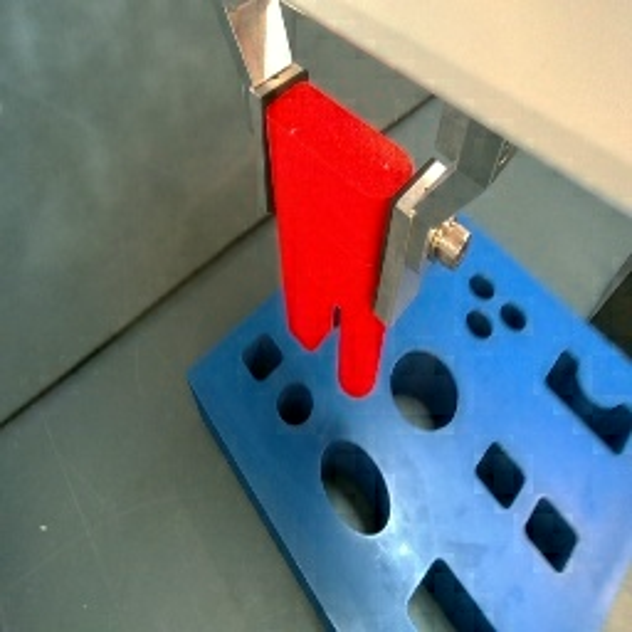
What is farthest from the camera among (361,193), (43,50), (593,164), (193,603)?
(43,50)

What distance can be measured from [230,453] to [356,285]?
0.427 feet

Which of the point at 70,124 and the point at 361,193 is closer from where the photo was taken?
the point at 361,193

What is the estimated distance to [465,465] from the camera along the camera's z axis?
226 millimetres

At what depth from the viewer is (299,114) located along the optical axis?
4.96 inches

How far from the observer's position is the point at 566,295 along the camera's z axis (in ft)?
1.124

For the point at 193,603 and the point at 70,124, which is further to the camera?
the point at 70,124

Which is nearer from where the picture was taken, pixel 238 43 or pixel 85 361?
pixel 238 43

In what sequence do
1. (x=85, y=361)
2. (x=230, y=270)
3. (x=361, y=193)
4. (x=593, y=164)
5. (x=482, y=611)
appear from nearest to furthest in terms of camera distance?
(x=593, y=164)
(x=361, y=193)
(x=482, y=611)
(x=85, y=361)
(x=230, y=270)

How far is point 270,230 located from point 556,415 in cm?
25.6

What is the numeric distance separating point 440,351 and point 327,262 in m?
0.148

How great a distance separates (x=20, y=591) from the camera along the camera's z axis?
235mm

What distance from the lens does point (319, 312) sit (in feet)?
0.546

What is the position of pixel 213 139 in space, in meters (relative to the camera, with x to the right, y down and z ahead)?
(-0.082, -0.116, 0.333)

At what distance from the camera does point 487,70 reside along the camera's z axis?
0.067 metres

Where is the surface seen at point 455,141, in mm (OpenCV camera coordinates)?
(37, -33, 96)

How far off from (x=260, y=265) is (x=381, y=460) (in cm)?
18.1

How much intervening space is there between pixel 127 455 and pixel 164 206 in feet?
0.493

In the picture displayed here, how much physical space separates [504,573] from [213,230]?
11.23 inches

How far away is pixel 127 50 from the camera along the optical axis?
0.945 feet

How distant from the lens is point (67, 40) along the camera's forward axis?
0.268 metres

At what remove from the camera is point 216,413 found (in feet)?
0.776

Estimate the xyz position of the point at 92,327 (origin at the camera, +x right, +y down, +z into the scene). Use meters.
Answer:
(-0.169, 0.005, 0.301)
